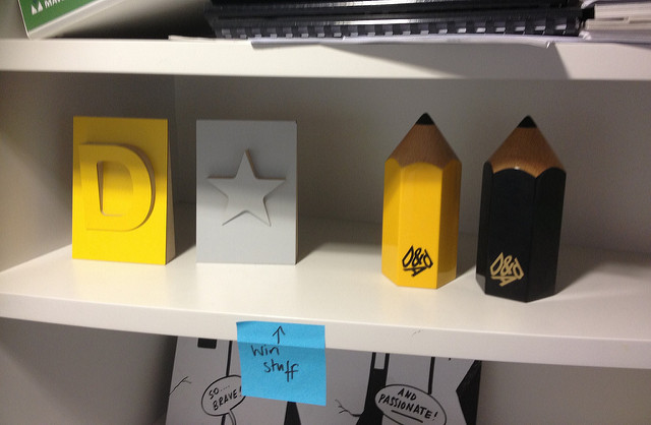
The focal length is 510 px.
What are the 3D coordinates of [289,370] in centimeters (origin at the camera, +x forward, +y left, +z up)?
(56, 4, -17)

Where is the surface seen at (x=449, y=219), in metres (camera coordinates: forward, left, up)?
(0.59, -0.14, -0.01)

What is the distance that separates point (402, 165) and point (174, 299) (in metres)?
0.29

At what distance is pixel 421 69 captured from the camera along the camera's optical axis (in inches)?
18.7

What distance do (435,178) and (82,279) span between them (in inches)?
17.0

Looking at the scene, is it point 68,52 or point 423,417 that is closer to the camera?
point 68,52

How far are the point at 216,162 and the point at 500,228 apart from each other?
1.18ft

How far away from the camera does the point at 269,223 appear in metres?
0.66

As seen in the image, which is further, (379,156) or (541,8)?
(379,156)

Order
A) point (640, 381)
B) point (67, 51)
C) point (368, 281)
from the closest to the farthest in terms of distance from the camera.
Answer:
point (67, 51) < point (368, 281) < point (640, 381)

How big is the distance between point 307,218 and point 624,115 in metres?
0.50

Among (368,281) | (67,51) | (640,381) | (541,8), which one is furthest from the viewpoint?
(640,381)

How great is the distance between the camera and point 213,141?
66cm

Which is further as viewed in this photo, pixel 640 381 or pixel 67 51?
pixel 640 381

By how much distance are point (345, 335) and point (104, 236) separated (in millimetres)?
361

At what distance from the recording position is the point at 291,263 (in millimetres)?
673

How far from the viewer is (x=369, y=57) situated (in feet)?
1.56

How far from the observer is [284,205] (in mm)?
663

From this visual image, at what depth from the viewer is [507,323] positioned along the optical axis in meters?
0.51

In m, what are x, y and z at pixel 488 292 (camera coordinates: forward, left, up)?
(0.58, -0.19, -0.09)

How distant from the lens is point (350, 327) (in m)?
0.51

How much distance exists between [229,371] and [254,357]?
361 mm

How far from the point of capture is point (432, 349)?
1.66 feet
